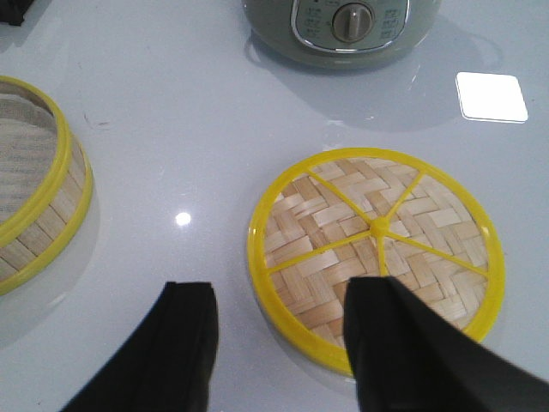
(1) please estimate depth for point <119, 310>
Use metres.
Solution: 0.355 m.
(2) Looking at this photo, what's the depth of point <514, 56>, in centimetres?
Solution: 53.9 cm.
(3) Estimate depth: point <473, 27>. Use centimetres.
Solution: 57.0 cm.
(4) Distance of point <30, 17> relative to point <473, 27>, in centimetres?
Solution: 59.4 cm.
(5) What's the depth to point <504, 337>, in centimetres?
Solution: 34.8 cm.
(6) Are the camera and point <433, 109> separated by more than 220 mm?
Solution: Yes.
